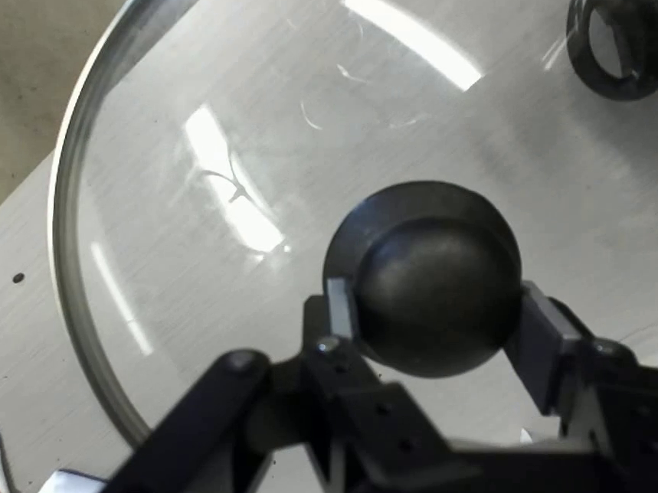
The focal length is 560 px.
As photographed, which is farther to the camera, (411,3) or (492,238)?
(411,3)

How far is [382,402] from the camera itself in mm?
99

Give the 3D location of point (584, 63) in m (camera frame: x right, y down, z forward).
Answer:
(0.144, -0.103, 0.319)

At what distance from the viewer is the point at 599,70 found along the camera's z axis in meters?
0.321

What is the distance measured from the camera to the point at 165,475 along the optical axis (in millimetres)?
88

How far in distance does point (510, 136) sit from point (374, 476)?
0.401m

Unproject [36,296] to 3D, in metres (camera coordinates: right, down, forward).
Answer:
(-0.264, 0.045, 0.505)

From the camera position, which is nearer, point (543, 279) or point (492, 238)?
point (492, 238)

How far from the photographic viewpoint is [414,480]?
0.262 feet

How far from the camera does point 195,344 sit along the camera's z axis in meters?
0.532

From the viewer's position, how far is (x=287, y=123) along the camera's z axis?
444mm

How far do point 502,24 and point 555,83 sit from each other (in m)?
0.062

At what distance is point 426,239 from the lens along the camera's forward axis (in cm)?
15.0

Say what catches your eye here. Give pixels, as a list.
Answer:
- glass lid (263, 99)

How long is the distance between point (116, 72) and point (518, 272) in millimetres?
147

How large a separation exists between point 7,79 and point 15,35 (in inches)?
4.30

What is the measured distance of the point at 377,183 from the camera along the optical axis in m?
0.462

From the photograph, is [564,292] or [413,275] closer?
[413,275]
